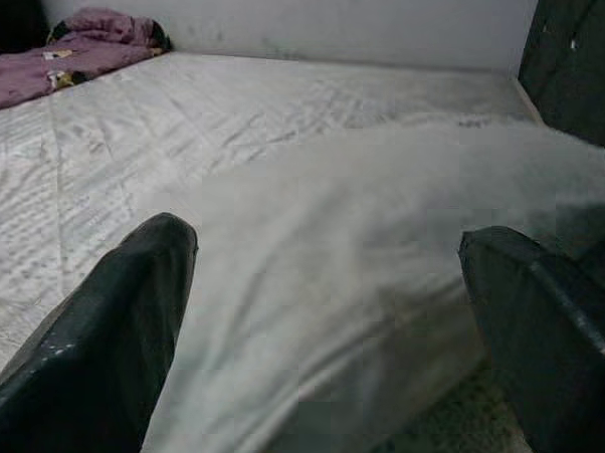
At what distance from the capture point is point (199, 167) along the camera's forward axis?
742 millimetres

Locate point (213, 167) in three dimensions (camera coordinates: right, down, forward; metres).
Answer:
(-0.162, -0.108, 0.743)

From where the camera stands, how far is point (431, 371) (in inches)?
10.41

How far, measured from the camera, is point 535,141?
0.43 metres

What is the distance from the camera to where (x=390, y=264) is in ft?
0.91

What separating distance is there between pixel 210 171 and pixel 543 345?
70.3cm

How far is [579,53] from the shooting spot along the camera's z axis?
0.78 metres

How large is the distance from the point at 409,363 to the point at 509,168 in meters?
0.23

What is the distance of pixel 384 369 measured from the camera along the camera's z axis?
0.781 feet

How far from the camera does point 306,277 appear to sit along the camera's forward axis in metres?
0.26

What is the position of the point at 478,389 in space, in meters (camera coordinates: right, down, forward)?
(0.153, 0.142, 0.360)

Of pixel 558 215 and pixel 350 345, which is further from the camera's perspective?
pixel 558 215

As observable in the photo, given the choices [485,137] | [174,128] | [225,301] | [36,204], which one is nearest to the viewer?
[225,301]

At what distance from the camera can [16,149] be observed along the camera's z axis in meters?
0.81

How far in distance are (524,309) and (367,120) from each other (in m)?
0.92

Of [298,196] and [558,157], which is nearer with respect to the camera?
[298,196]

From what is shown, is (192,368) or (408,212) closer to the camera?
(192,368)

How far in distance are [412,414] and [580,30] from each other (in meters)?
0.87

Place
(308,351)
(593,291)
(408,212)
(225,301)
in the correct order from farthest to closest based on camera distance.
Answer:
(408,212)
(225,301)
(308,351)
(593,291)

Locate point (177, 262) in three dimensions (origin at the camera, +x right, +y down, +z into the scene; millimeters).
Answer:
(-26, 8, 86)

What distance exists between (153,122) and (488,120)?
72.7 centimetres

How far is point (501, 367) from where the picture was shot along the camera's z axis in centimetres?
8.5

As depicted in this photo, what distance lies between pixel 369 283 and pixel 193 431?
130 millimetres
